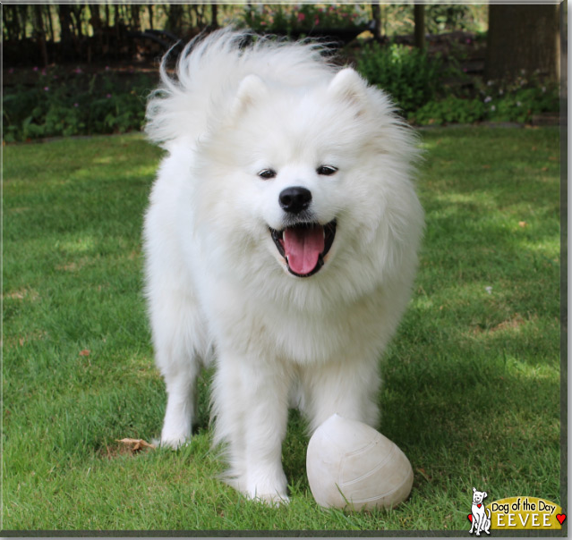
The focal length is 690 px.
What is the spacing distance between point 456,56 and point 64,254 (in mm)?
9084

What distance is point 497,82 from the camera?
34.4 feet

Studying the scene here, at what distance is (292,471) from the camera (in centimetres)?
296

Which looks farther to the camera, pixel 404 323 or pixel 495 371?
pixel 404 323

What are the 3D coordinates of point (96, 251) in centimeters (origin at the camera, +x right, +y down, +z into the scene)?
(-158, -15, 572)

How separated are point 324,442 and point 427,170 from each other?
239 inches

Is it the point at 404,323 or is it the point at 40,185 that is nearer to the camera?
the point at 404,323

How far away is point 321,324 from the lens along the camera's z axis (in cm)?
261

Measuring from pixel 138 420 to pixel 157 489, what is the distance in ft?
2.33

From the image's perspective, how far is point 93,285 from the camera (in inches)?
199

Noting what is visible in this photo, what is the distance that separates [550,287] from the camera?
464 centimetres

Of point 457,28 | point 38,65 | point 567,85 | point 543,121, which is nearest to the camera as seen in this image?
point 567,85

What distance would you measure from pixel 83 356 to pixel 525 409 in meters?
2.42

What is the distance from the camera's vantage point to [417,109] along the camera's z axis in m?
10.5

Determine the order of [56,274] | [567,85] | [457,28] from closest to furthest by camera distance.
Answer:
[567,85], [56,274], [457,28]

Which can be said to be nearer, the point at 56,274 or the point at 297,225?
the point at 297,225

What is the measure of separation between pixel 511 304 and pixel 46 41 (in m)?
10.7

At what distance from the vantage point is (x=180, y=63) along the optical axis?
3.57m

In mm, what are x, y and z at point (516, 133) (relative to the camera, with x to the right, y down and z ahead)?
(3140, -1856, 9342)

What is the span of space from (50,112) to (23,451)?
8.42m

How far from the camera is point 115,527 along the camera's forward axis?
8.30 feet

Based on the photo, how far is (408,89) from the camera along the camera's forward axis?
10.2m

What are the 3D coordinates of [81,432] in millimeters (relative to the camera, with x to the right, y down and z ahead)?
(-953, 755, 3191)
